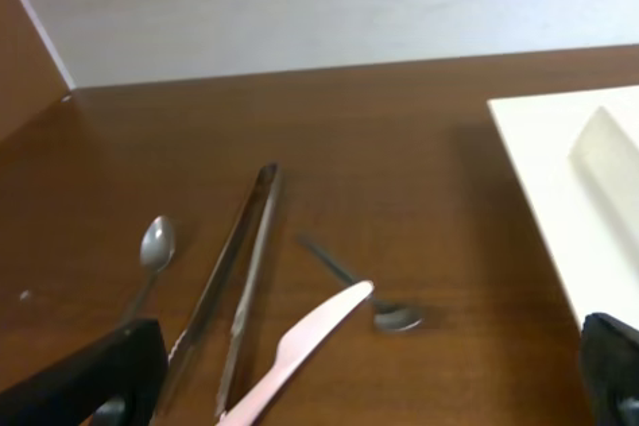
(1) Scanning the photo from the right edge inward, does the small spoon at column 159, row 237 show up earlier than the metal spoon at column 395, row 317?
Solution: no
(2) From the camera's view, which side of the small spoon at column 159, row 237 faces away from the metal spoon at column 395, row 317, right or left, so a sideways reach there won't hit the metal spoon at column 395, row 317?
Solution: left
